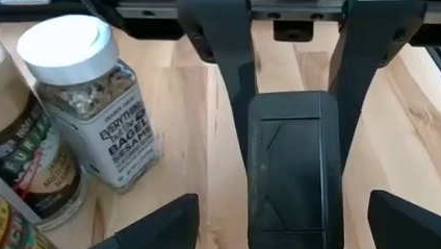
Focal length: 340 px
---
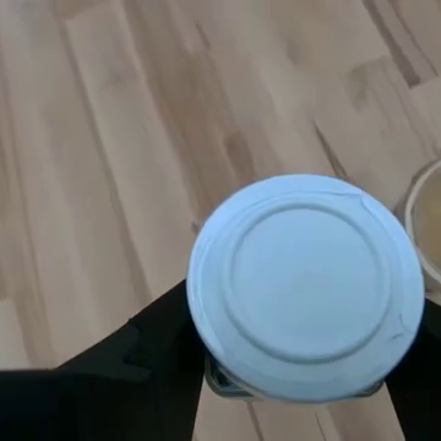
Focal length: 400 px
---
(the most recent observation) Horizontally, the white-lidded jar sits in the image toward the right.
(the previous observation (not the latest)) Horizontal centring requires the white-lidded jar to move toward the right.
